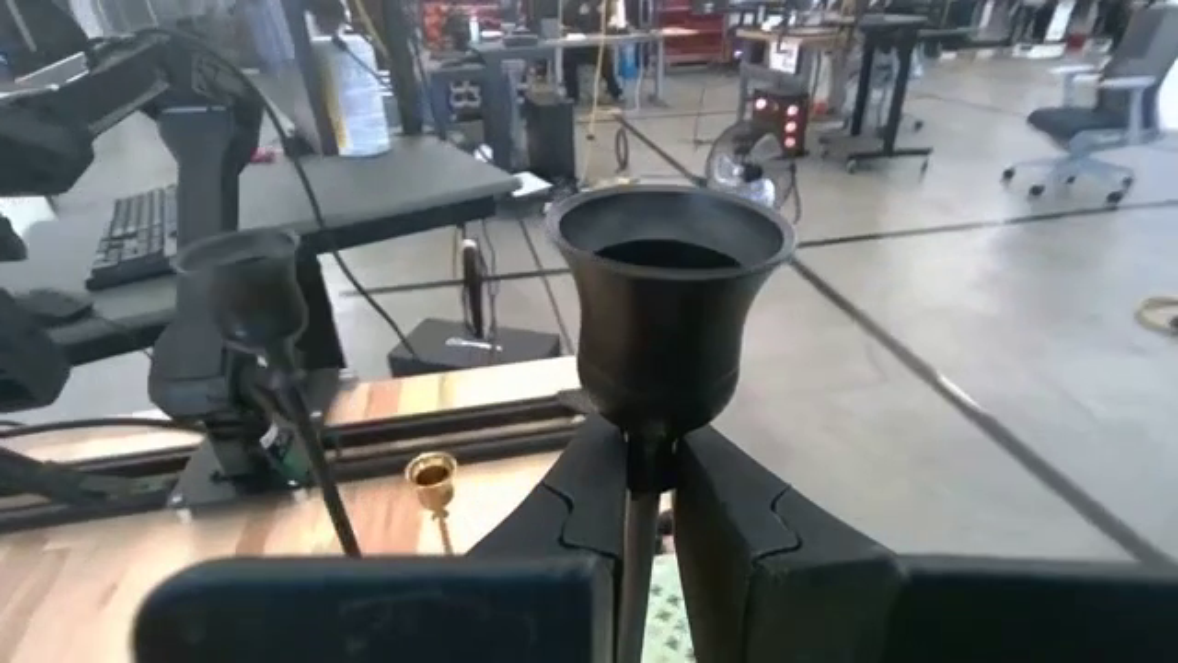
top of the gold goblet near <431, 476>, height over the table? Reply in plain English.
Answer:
It reaches 0.159 metres.
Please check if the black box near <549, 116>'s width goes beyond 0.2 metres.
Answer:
Yes
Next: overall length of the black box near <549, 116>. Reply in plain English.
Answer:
I'd put the black box near <549, 116> at 0.542 metres.
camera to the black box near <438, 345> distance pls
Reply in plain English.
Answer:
It's about 2.031 metres away.
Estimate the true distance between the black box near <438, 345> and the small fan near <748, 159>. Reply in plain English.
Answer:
About 2.134 metres, straight-line.
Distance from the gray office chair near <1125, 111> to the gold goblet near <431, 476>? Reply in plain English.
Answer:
That's roughly 4.274 metres.
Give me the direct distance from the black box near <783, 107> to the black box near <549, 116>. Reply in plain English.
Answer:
~1.595 metres
